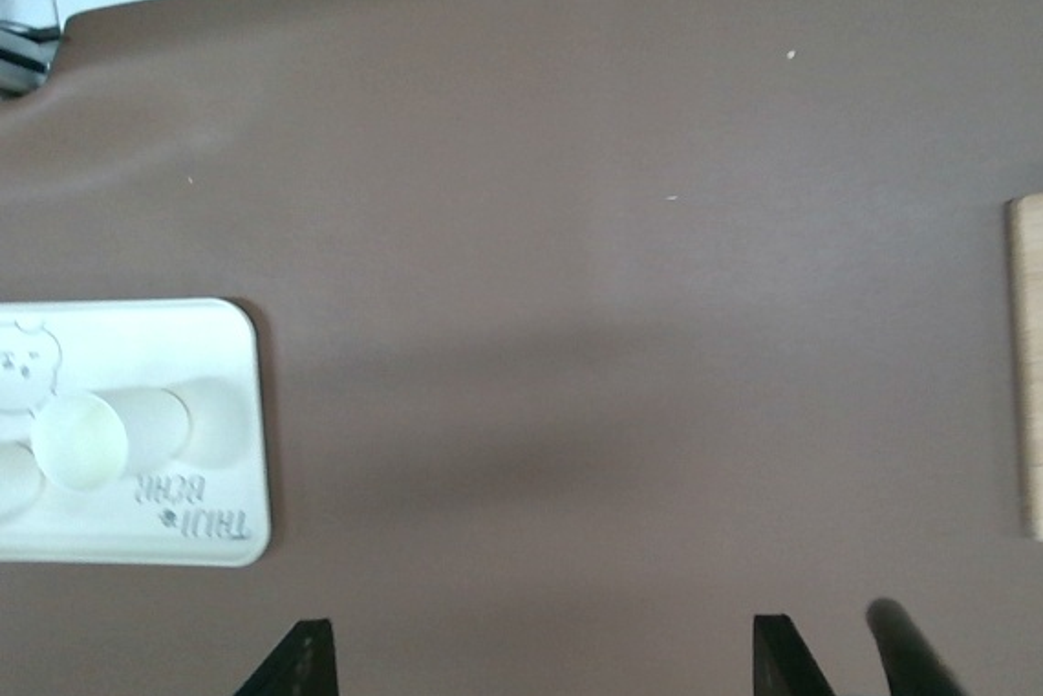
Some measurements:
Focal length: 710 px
Please work out how wide the cup at (83, 440) is.
A: 3.1 centimeters B: 6.2 centimeters C: 4.4 centimeters
Answer: B
How much distance separates the camera from the tray at (220, 552)?
A: 58.8 centimeters B: 106.2 centimeters C: 345.9 centimeters D: 191.6 centimeters
Answer: A
I'd like the distance from the camera to the cup at (83, 440).
A: 101.8 centimeters B: 25.8 centimeters C: 51.3 centimeters D: 13.0 centimeters
Answer: C
What is the distance between the tray at (220, 552) and the cup at (83, 440), measured point to point?
A: 14.0 centimeters B: 21.4 centimeters
Answer: A
